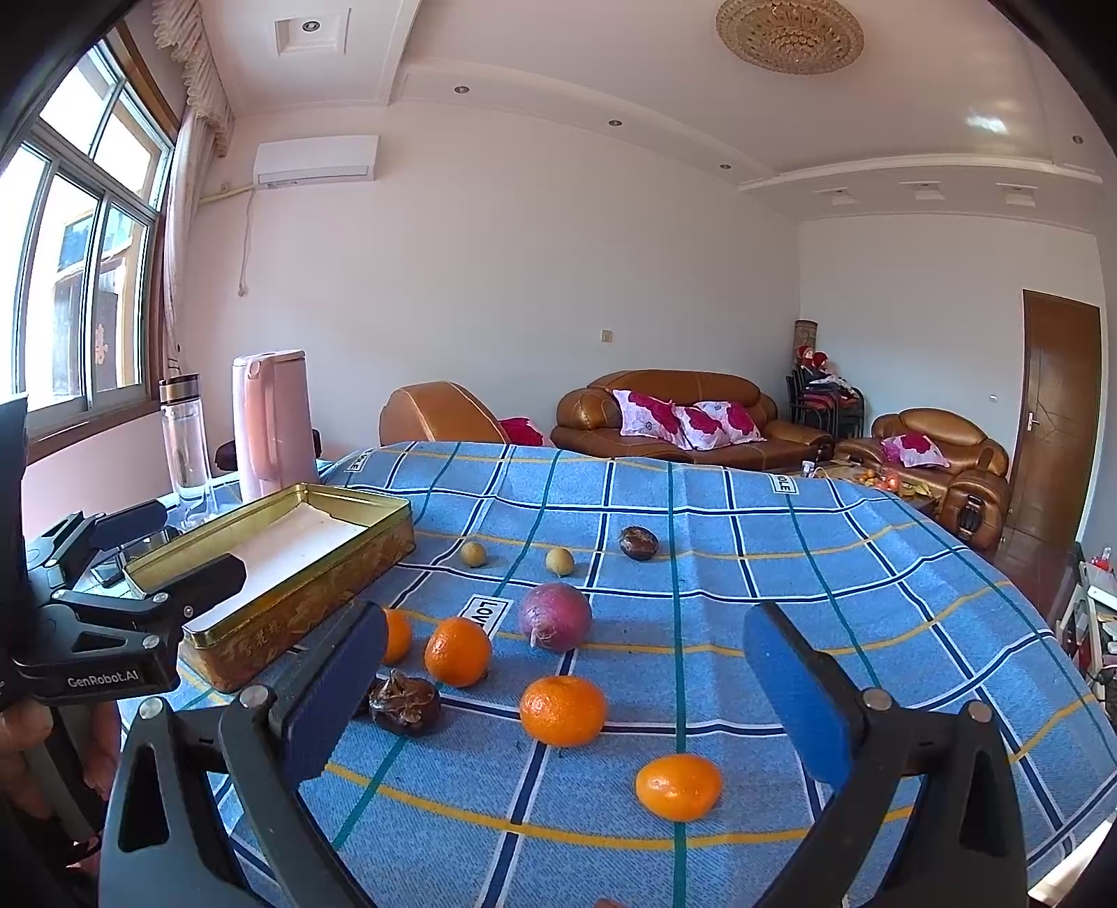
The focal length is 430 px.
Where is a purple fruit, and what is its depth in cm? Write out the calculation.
Pixel: (556, 617)
Opposite edges: (519, 617), (592, 617)
Apparent span = 592 - 519 = 73 px
Real span ≈ 5.0 cm
Distance = focal length * real span / apparent span = 430 * 5.0 / 73 = 29.5 cm
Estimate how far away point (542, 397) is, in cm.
296.1
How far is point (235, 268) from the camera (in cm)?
178.0
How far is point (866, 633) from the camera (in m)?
0.281
